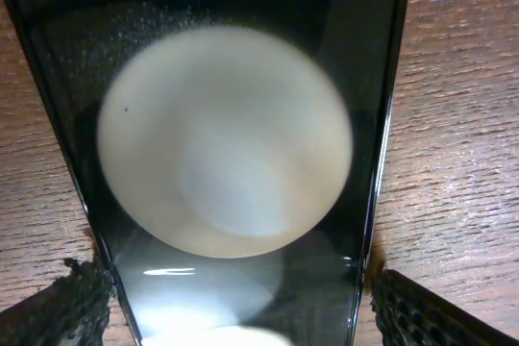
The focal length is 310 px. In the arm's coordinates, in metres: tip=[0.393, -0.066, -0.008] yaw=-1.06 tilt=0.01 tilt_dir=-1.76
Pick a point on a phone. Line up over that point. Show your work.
Phone: pixel (284, 292)
Where the gripper would land: (245, 283)
Gap right in the picture ~ 0.012 m
Gap up in the picture ~ -0.003 m
Picture right, in the arm's axes = (cos(yaw), sin(yaw)) = (cos(-1.06), sin(-1.06)) = (0.489, -0.872)
Picture up, in the arm's axes = (-sin(yaw), cos(yaw)) = (0.872, 0.489)
Move = gap right * picture right + gap up * picture up = 0.012 * (0.489, -0.872) + (-0.003) * (0.872, 0.489) = (0.003, -0.012) m
Goal = tip + move = (0.393, -0.066) + (0.003, -0.012) = (0.396, -0.078) m
Distance to move = sqrt(0.003**2 + (-0.012)**2) = 0.012 m
Already lined up (within 0.02 m)? 0.012 < 0.02, so yes
